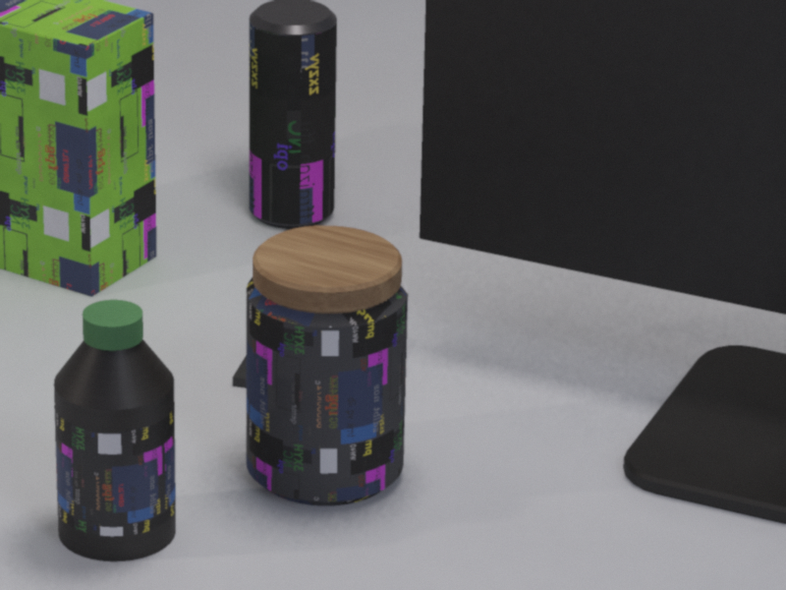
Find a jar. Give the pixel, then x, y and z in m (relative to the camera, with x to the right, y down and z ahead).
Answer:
[325,365], at (-0.034, 0.036, 1.597)

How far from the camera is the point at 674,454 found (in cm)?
167.7

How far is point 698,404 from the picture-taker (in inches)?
68.02

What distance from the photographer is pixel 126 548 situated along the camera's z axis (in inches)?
62.36

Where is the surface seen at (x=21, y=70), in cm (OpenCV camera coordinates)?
(-21.4, -12.9, 181.4)

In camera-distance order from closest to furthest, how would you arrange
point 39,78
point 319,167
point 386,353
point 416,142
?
point 386,353, point 39,78, point 319,167, point 416,142

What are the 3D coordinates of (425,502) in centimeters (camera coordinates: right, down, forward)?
(1.7, 10.8, 164.6)

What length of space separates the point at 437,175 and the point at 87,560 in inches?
11.86

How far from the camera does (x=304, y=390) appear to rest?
63.20 inches

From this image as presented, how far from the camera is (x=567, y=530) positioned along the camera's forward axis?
162.3 cm

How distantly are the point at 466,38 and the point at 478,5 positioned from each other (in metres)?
0.021

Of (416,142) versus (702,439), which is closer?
(702,439)

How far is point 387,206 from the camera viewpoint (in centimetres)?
197.4

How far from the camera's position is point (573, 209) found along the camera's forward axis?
1.702m

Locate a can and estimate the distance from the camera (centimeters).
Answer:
(292, 113), 190.3 centimeters

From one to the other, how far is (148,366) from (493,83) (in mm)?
264

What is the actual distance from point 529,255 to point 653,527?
7.15 inches

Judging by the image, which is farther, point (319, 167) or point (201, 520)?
point (319, 167)

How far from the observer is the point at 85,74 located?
1.789m
